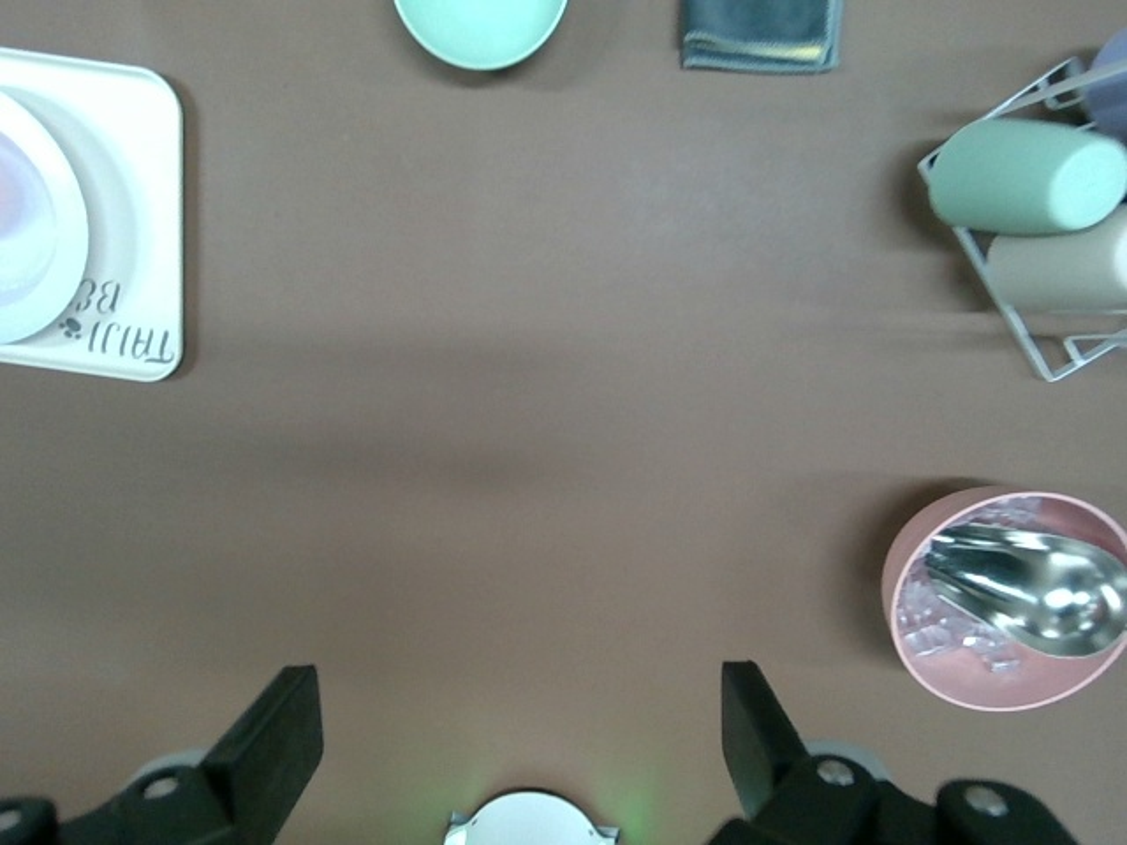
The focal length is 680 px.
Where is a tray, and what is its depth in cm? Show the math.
Pixel: (115, 118)
Endpoints: (91, 62), (91, 374)
Size in the image = 374 - 62 = 312 px
True size ≈ 26.6 cm
Depth = focal length * true size / size in the image = 680 * 26.6 / 312 = 58.0 cm
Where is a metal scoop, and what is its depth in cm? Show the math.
Pixel: (1050, 590)
Endpoints: (1016, 639), (1037, 532)
Size in the image = sqrt((1037 - 1016)^2 + (639 - 532)^2) = 109 px
True size ≈ 9.2 cm
Depth = focal length * true size / size in the image = 680 * 9.2 / 109 = 57.4 cm
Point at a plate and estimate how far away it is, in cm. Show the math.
Pixel: (44, 227)
Endpoints: (44, 127), (44, 326)
Size in the image = 326 - 127 = 199 px
True size ≈ 17.2 cm
Depth = focal length * true size / size in the image = 680 * 17.2 / 199 = 58.8 cm
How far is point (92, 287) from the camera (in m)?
0.611
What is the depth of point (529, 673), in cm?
68.7
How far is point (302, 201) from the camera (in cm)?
58.8
